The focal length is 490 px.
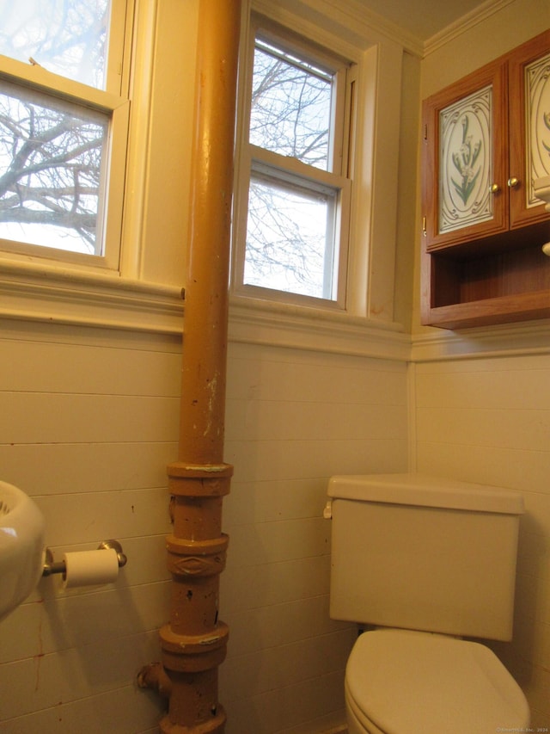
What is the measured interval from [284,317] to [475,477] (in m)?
0.79

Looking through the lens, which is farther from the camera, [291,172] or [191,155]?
[291,172]

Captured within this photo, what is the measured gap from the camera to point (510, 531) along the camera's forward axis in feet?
4.18

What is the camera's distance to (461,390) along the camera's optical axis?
1.62 metres

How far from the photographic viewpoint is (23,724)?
1.07 m

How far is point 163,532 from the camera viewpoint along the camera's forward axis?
49.6 inches

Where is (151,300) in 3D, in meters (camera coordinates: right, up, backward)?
(-0.31, 0.17, -1.24)

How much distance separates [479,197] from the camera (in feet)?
4.65

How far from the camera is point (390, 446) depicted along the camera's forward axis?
1.71 m

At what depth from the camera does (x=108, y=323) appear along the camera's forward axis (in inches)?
46.9

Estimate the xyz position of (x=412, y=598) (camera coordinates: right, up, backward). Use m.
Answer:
(0.36, -0.61, -1.31)

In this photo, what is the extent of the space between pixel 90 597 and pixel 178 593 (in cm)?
20

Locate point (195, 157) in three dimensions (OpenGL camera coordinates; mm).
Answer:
(-202, 534, -1252)

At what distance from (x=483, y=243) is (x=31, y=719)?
166cm

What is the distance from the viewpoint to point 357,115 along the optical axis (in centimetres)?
177

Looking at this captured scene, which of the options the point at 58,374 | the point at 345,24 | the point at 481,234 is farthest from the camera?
the point at 345,24

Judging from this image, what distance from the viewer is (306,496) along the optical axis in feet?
4.93

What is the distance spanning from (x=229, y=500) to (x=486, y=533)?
0.69 m

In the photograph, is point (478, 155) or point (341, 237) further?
point (341, 237)

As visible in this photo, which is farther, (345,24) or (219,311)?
(345,24)

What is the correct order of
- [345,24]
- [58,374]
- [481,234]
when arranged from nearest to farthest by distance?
[58,374], [481,234], [345,24]

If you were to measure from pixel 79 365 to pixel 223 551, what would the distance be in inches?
22.3

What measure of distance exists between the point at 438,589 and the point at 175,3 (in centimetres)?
172
